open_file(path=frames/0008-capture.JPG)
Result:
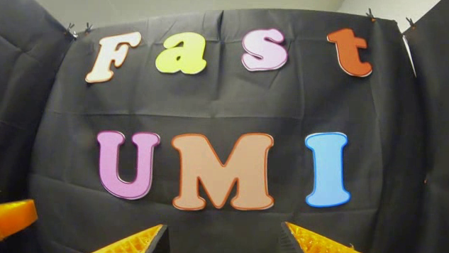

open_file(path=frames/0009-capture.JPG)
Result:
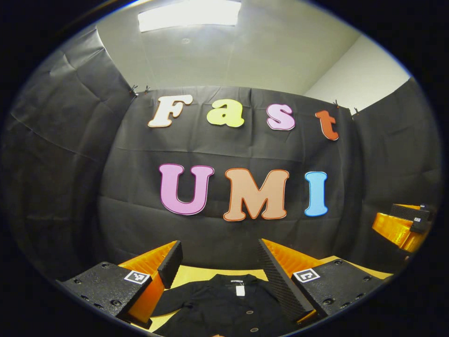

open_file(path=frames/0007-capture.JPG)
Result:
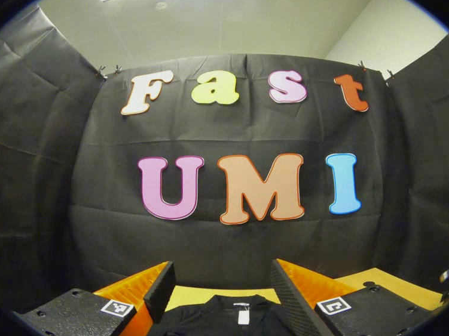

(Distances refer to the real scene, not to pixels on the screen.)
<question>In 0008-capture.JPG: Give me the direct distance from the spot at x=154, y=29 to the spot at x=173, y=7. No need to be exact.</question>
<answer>58 inches</answer>
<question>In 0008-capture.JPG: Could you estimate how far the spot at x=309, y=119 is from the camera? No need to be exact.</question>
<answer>Around 33 inches.</answer>
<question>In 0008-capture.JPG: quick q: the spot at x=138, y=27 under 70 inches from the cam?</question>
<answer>yes</answer>
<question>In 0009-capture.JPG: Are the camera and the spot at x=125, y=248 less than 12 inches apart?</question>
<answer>no</answer>
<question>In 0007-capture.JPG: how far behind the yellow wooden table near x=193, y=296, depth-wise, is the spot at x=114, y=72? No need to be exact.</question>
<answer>Estimated 18 inches.</answer>
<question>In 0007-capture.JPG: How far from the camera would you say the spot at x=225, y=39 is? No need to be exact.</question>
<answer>It's about 69 inches away.</answer>
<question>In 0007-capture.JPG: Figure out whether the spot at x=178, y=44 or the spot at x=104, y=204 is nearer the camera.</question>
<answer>That's the spot at x=104, y=204.</answer>
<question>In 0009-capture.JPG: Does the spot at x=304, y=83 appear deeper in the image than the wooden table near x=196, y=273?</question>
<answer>yes</answer>
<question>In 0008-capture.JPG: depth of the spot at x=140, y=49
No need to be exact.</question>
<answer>Around 42 inches.</answer>
